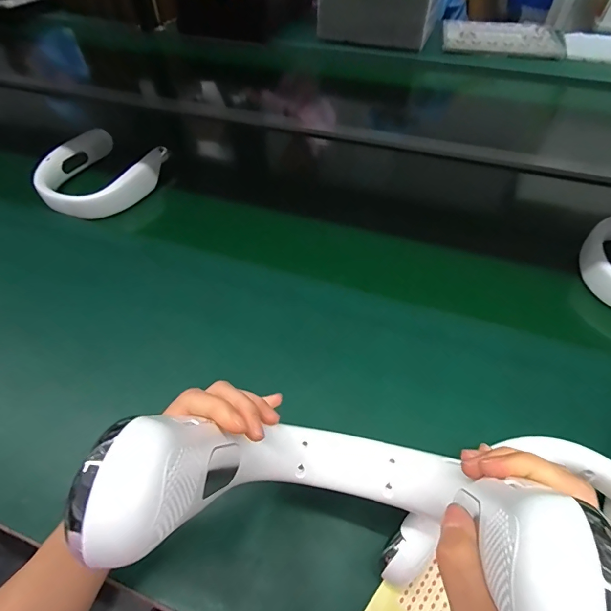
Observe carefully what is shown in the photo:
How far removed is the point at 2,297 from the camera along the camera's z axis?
1.815ft

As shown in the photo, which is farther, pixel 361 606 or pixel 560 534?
pixel 361 606

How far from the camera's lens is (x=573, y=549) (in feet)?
0.340

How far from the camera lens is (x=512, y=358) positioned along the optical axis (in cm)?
46.0

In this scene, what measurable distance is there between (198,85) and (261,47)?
0.956ft

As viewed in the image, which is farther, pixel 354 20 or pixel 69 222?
pixel 354 20

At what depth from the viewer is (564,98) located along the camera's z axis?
3.958 feet

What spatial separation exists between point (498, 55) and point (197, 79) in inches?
41.10

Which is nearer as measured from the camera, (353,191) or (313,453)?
(313,453)

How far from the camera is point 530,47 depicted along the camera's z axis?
1.091 meters

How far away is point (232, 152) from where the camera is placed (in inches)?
71.77

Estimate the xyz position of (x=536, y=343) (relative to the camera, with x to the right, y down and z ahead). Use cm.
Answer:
(29.1, 4.8, 47.7)

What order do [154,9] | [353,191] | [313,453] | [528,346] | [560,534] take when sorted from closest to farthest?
[560,534] < [313,453] < [528,346] < [154,9] < [353,191]

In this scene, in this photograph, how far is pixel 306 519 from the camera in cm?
35.1

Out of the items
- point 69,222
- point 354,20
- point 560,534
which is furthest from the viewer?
point 354,20

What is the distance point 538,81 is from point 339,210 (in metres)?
0.929

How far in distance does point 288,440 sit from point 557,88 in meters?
1.427

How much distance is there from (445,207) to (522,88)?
22.67 inches

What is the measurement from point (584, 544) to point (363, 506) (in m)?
0.272

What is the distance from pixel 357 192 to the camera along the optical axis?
181.5 centimetres

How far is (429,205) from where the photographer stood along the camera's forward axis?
173.2 centimetres

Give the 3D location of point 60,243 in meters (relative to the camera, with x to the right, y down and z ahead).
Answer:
(-0.403, -0.102, 0.623)

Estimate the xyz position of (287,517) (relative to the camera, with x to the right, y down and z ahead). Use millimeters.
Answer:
(-17, 198, 354)
